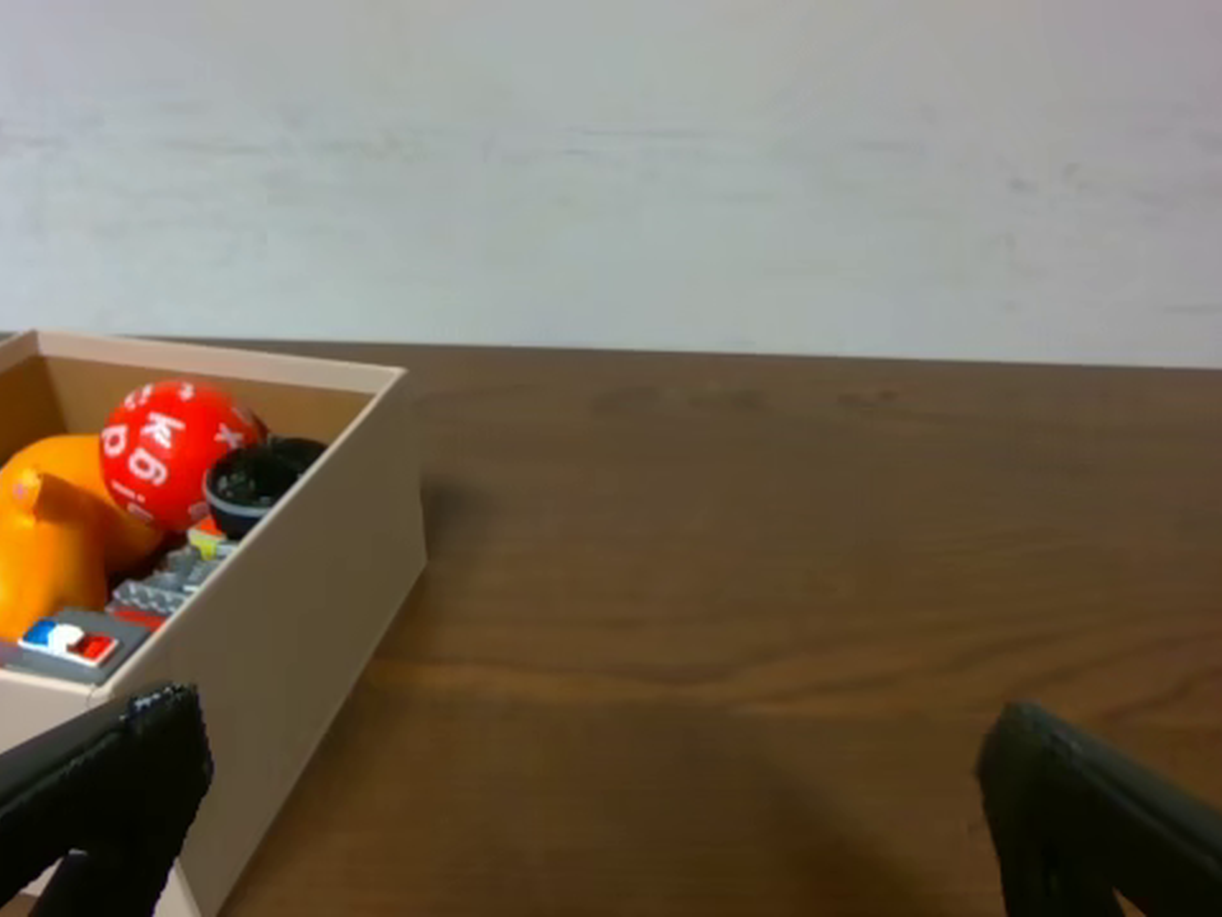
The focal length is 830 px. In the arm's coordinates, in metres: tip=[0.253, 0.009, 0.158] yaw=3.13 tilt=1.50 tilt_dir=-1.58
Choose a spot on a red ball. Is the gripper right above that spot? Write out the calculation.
Red ball: pixel (176, 424)
Where the gripper would land: below the image
Error right in the image: about -0.163 m
Error up in the image: about 0.218 m
Image right, in the arm's axes = (cos(yaw), sin(yaw)) = (cos(3.13), sin(3.13)) = (-1.000, 0.012)
Image up, in the arm's axes = (-sin(yaw), cos(yaw)) = (-0.012, -1.000)
Move = error right * image right + error up * image up = -0.163 * (-1.000, 0.012) + 0.218 * (-0.012, -1.000) = (0.160, -0.220) m
Target = tip + move = (0.253, 0.009) + (0.160, -0.220) = (0.413, -0.211) m
Length of the move = sqrt(0.160^2 + (-0.220)^2) = 0.272 m
Lined up (within 0.02 m)? 0.272 >= 0.02, so no
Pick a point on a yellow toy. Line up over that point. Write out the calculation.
Yellow toy: pixel (59, 536)
Where the gripper would land: below the image
Error right in the image: about -0.194 m
Error up in the image: about 0.178 m
Image right, in the arm's axes = (cos(yaw), sin(yaw)) = (cos(3.13), sin(3.13)) = (-1.000, 0.012)
Image up, in the arm's axes = (-sin(yaw), cos(yaw)) = (-0.012, -1.000)
Move = error right * image right + error up * image up = -0.194 * (-1.000, 0.012) + 0.178 * (-0.012, -1.000) = (0.192, -0.180) m
Target = tip + move = (0.253, 0.009) + (0.192, -0.180) = (0.445, -0.171) m
Length of the move = sqrt(0.192^2 + (-0.180)^2) = 0.263 m
Lined up before moving (within 0.02 m)? 0.263 >= 0.02, so no
